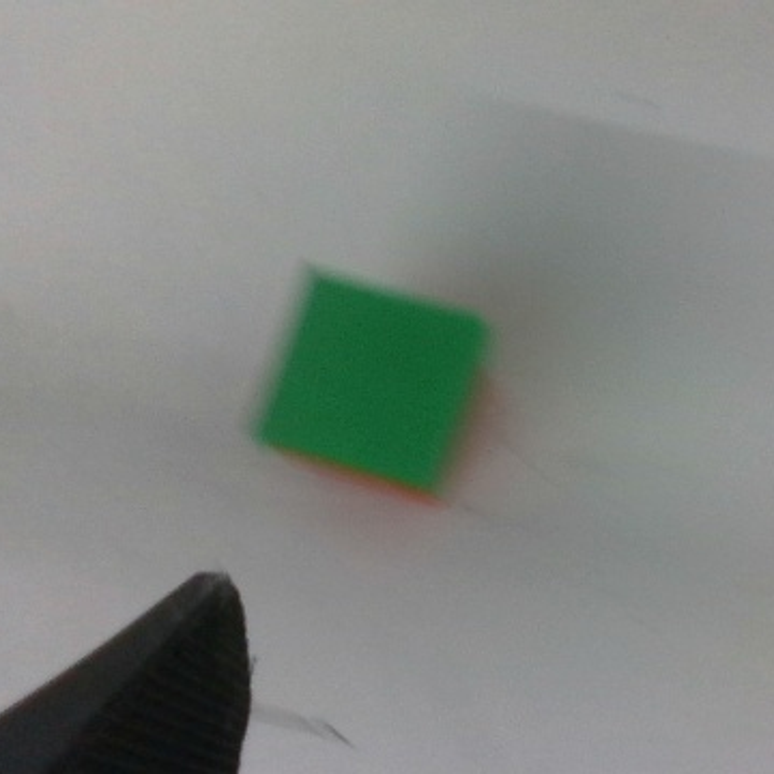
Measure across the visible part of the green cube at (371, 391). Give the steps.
True span ≈ 4.8 cm
Endpoints: (347, 469), (402, 295)
Span in the image = sqrt((402 - 347)^2 + (469 - 295)^2) = 182 px
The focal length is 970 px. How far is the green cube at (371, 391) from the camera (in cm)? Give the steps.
Depth = focal length * true span / span in the image = 970 * 4.8 / 182 = 25.6 cm
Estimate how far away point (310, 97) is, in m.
0.37
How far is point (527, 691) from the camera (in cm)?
35.0
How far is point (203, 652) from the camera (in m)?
0.10
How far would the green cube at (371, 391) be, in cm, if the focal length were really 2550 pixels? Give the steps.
Depth = focal length * true span / span in the image = 2550 * 4.8 / 182 = 67.3 cm
